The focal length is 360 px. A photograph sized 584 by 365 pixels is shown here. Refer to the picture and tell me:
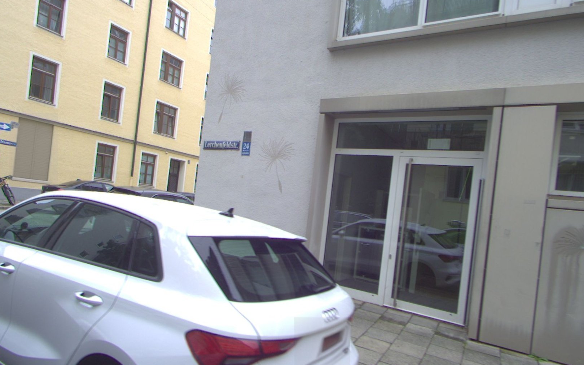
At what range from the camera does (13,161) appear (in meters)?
16.1

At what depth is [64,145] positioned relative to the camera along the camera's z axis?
18.0m

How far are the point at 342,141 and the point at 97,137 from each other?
17582 mm

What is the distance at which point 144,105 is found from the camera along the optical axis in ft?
71.9

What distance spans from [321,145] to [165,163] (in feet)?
65.1

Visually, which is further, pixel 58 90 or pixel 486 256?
pixel 58 90

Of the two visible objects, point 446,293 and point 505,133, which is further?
point 446,293

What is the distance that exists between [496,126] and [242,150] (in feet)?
13.4

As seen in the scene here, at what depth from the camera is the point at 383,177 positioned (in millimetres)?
8765

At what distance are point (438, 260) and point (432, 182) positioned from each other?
11128 mm

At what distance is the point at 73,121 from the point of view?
18.3 meters

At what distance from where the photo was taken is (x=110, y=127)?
20.0 metres

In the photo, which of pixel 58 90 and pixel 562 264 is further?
pixel 58 90

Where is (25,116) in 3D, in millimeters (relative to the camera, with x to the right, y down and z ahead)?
(-12379, -2929, 16359)

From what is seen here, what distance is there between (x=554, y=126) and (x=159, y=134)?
22088 mm

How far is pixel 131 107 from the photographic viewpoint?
21.1 meters

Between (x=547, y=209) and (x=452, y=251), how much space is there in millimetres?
3583

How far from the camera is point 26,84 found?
16.4 metres

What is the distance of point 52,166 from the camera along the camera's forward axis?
17515 millimetres

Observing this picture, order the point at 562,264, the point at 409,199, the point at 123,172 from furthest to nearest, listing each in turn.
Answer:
the point at 123,172
the point at 409,199
the point at 562,264

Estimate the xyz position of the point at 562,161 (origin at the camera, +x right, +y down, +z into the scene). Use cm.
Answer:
(335, -24, 453)

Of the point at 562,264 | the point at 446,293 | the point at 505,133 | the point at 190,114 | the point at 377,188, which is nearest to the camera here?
the point at 562,264

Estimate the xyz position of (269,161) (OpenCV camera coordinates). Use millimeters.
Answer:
(-404, -349, 6363)
